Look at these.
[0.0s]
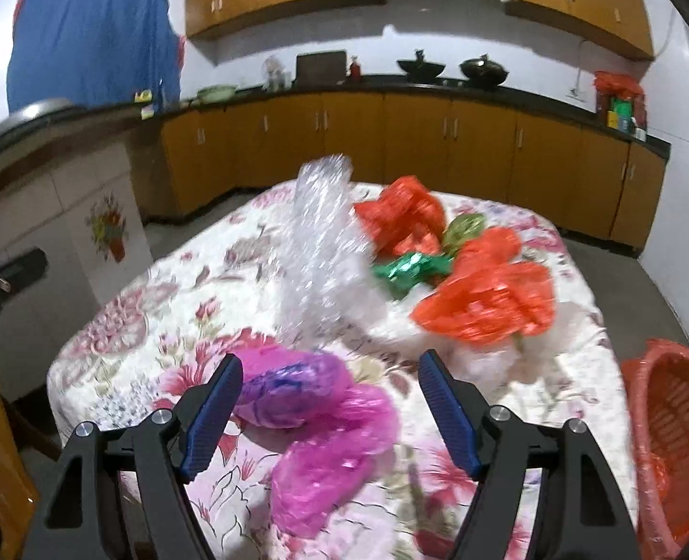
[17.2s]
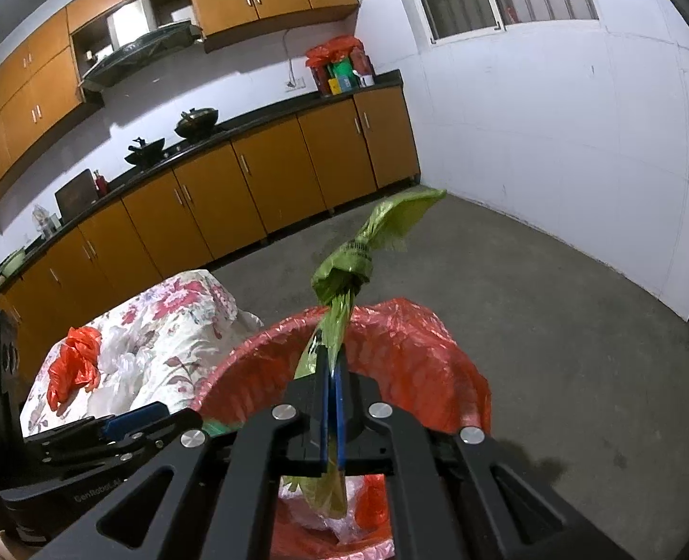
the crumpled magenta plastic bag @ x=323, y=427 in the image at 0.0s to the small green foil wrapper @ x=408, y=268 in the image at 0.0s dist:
16.4 cm
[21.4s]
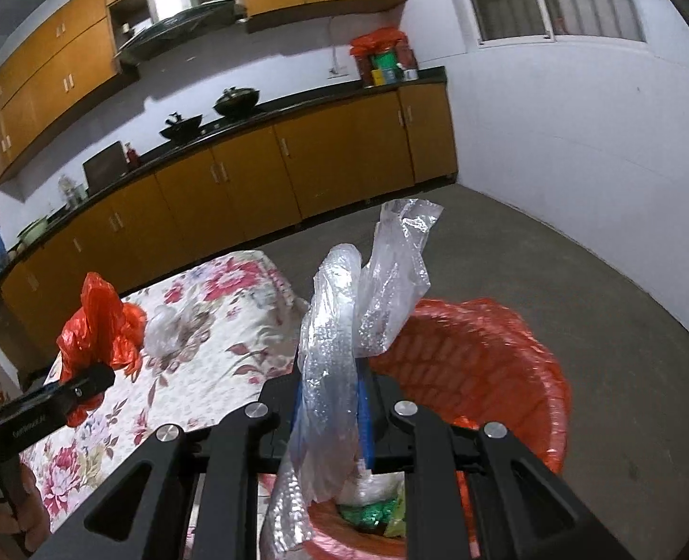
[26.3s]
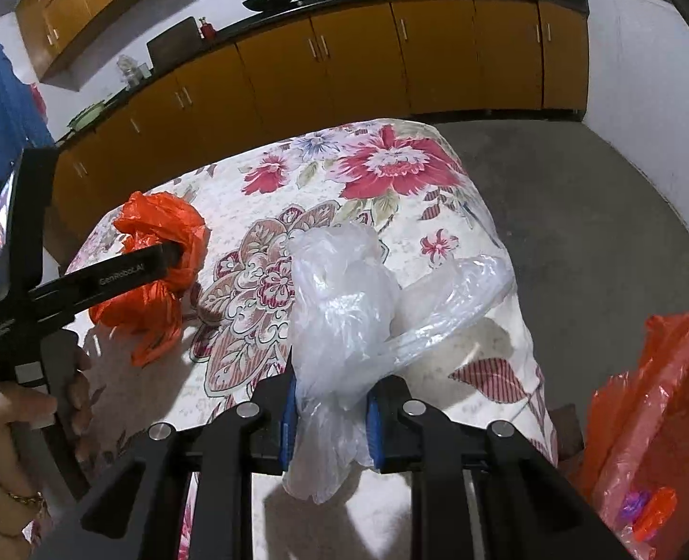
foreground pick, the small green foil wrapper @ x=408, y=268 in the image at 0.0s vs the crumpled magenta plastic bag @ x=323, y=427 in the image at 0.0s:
The crumpled magenta plastic bag
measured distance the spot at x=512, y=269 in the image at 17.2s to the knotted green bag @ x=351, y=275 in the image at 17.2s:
112.8 cm
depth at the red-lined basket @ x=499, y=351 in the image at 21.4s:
27.4 cm
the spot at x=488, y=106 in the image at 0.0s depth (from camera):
122.4 cm
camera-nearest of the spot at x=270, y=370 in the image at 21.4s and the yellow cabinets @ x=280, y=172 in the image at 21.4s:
The spot at x=270, y=370 in the image at 21.4s
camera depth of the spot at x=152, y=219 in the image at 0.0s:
175.5 cm
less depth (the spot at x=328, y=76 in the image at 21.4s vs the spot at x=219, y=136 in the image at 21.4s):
The spot at x=219, y=136 in the image at 21.4s
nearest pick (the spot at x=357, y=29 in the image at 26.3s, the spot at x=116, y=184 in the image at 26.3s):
The spot at x=357, y=29 in the image at 26.3s
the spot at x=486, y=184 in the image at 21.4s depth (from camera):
165.3 cm
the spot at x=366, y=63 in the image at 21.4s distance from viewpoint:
172.7 cm
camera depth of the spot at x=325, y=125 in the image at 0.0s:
159.3 cm
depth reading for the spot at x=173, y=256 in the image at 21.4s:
163.6 cm
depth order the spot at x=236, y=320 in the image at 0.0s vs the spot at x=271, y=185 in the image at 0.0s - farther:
The spot at x=271, y=185 in the image at 0.0s
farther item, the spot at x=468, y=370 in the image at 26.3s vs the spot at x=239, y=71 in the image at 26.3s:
The spot at x=239, y=71 in the image at 26.3s
